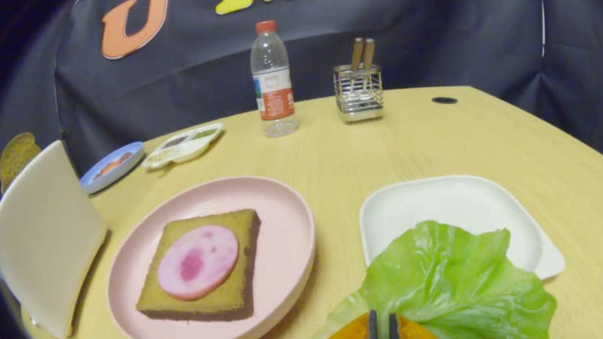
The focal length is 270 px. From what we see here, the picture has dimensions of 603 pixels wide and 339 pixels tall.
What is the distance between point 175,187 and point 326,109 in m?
0.384

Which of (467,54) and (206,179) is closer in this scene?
(206,179)

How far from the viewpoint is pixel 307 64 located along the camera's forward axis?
77.7 cm

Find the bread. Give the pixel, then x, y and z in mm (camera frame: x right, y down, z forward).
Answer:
[228, 296], at (-58, 95, 168)

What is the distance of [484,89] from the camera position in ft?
2.462

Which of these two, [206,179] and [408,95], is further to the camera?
[408,95]

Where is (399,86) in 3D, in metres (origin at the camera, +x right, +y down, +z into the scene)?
(0.289, -0.313, 0.804)

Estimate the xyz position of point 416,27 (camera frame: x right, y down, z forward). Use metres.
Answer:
(0.302, -0.527, 0.700)

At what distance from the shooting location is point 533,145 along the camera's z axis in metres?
0.293

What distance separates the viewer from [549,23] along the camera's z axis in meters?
0.497

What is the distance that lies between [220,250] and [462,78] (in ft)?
2.965

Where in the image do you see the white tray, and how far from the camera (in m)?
(396,209), 0.228 m

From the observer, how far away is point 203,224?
0.251 m

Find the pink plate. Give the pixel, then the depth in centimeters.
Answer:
(283,266), 19.8 centimeters

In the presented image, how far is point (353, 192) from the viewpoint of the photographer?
0.911 feet

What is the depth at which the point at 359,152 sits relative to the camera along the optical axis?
36.6cm

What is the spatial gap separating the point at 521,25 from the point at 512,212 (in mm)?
916

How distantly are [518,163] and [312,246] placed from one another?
0.273 metres

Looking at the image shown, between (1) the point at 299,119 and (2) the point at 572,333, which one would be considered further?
(1) the point at 299,119

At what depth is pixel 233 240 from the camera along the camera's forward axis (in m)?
0.217

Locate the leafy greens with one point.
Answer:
[457, 291]
